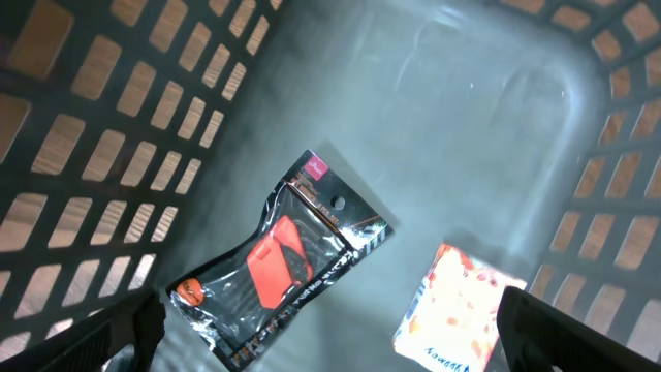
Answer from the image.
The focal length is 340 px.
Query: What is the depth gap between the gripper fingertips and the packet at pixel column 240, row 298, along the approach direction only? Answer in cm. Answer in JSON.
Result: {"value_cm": 10.0}
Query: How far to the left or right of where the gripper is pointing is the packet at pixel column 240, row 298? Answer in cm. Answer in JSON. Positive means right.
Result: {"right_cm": -6.1}
